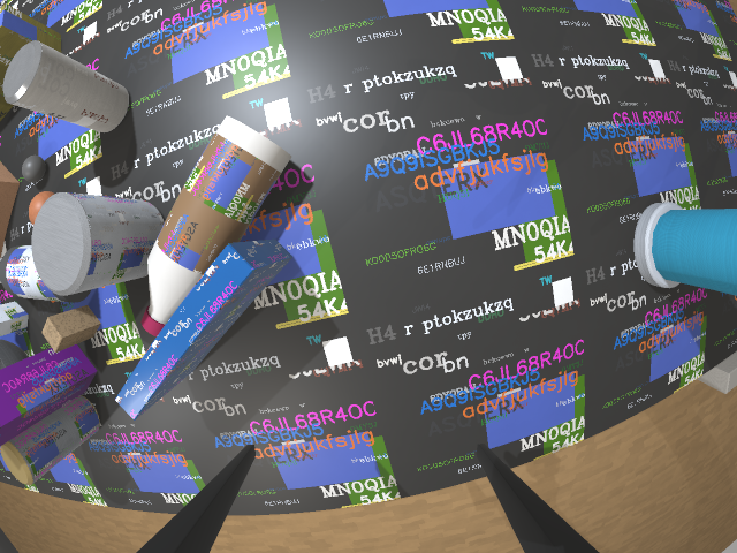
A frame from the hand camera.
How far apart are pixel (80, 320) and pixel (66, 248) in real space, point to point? 142 millimeters
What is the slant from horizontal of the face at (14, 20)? 90°
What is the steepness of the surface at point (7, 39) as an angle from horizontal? 90°
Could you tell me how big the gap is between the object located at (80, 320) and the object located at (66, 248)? 70 millimeters
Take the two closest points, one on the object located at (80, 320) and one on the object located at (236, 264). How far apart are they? 103 millimeters
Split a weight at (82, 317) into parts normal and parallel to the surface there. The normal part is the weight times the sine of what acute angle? 0°
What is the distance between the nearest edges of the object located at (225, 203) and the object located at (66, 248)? 6 millimeters
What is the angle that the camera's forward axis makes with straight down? 7°
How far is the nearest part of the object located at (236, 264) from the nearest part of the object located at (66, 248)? 68 millimeters
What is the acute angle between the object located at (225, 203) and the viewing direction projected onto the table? 33°
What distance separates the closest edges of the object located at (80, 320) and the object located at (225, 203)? 89 millimeters
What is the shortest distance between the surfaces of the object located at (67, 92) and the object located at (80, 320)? 183 millimeters
